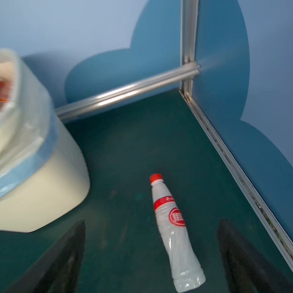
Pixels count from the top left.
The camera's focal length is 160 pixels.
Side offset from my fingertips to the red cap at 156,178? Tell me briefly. Maybe 24 mm right.
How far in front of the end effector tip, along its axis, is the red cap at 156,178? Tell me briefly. 249 mm from the fingertips.
